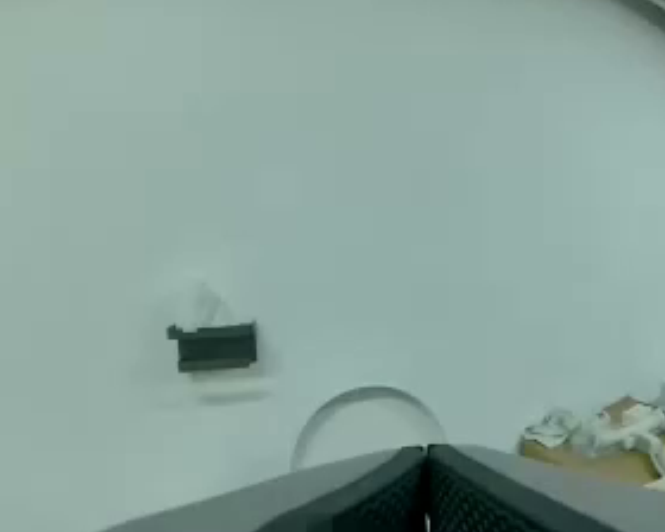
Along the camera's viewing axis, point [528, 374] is 92.6 cm out.
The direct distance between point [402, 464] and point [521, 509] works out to 3.7 cm.
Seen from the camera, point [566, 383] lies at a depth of 95.2 cm.
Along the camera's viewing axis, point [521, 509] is 6.2 cm out.
